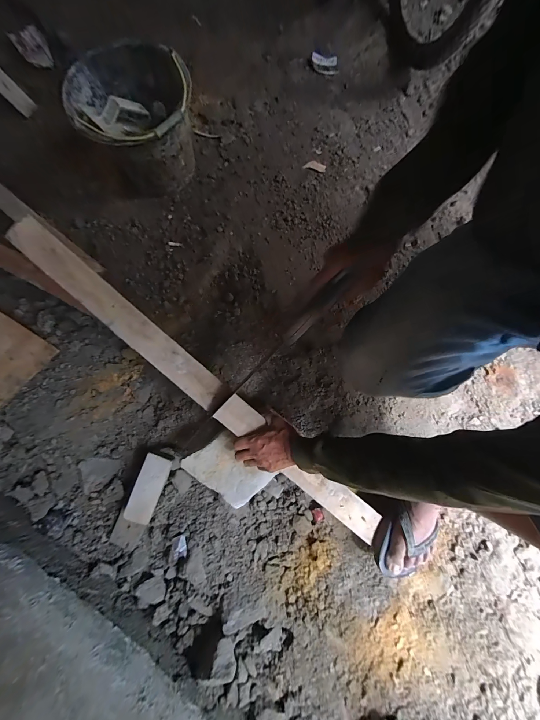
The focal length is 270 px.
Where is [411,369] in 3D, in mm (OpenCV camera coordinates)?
(205, 15, 382)

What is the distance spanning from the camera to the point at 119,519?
60.0cm

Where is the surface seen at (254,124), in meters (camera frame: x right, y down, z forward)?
(-0.043, -0.711, 0.841)

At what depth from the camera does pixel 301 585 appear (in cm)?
55.6

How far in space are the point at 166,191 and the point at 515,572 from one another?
128.4 centimetres

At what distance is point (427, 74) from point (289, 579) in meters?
1.512

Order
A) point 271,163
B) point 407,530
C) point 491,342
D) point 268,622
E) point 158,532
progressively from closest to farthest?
point 491,342 → point 407,530 → point 268,622 → point 158,532 → point 271,163

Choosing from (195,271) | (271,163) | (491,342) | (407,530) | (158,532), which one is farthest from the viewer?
(271,163)

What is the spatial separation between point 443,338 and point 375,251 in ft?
0.515

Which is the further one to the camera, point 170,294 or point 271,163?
point 271,163

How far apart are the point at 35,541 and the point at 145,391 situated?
1.205ft

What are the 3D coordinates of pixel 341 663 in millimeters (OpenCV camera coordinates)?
(145, 610, 515)

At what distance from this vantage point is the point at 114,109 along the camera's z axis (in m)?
0.628

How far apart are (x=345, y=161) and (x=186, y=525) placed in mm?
1061

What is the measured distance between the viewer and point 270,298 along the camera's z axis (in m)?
0.705

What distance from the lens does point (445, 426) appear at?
62.2 cm

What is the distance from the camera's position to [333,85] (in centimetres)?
88.2

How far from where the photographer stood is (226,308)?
0.706 meters

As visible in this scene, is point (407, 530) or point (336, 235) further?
point (336, 235)

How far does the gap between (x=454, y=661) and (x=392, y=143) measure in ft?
4.332

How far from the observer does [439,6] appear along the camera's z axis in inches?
37.80

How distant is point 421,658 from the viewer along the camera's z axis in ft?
1.711
